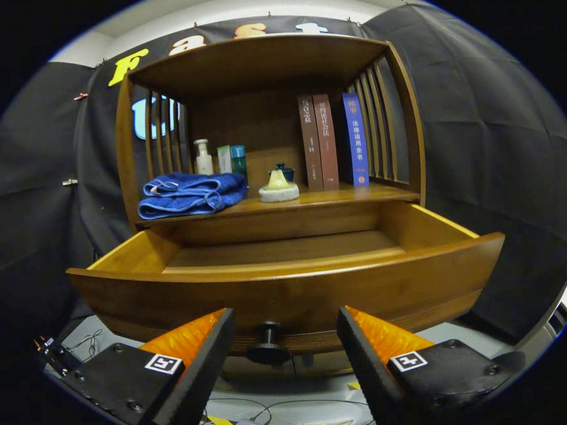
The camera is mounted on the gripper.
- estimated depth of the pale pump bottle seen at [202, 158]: 53 centimeters
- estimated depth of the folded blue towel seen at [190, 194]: 33 centimeters
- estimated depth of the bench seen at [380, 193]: 36 centimeters
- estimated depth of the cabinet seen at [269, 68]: 42 centimeters
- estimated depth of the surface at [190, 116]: 60 centimeters
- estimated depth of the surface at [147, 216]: 34 centimeters
